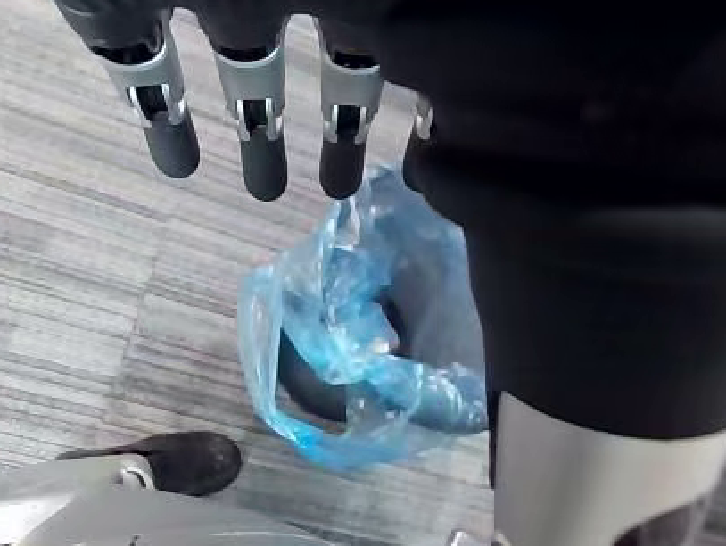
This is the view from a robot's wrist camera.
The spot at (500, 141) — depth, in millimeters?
Looks like 60mm.

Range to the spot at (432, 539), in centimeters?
60.5cm from the camera.

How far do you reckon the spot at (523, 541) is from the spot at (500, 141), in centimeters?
~6.6cm

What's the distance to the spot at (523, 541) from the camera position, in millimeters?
Its depth is about 89mm.

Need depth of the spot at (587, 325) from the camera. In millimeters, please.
Looks like 64mm.

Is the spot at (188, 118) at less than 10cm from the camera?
no

